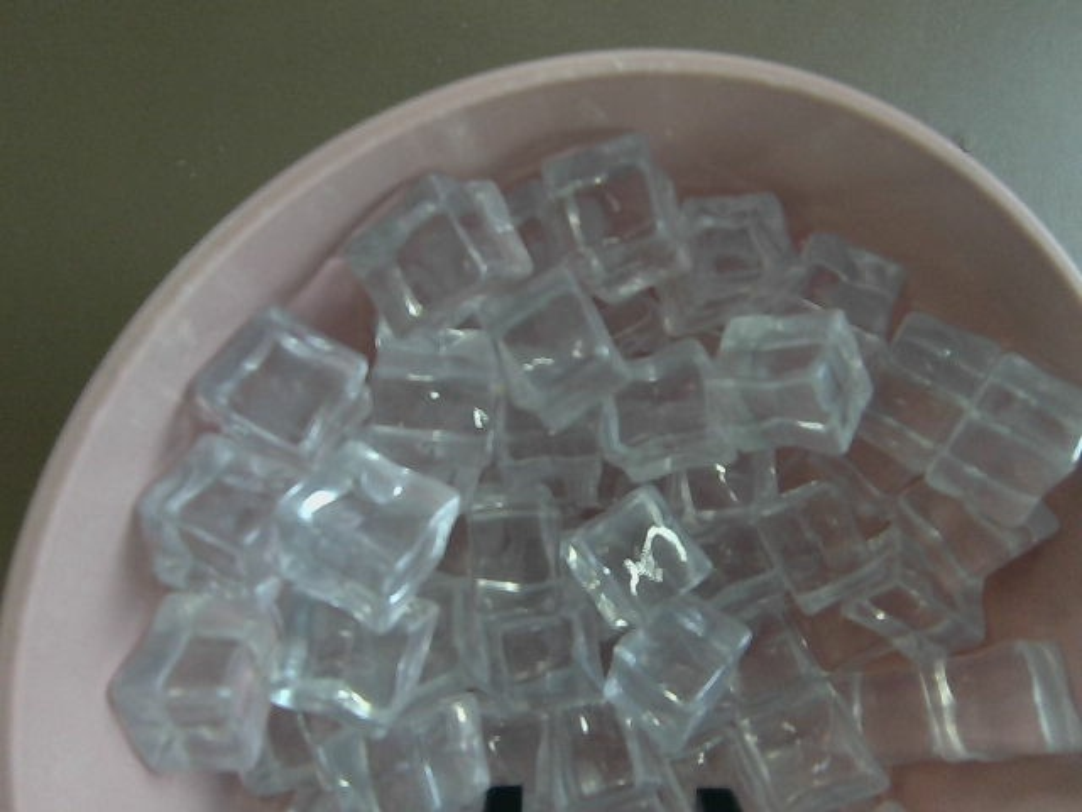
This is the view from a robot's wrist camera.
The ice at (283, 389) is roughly 2.6cm across.
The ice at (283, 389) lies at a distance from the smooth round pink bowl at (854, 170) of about 11.3cm.
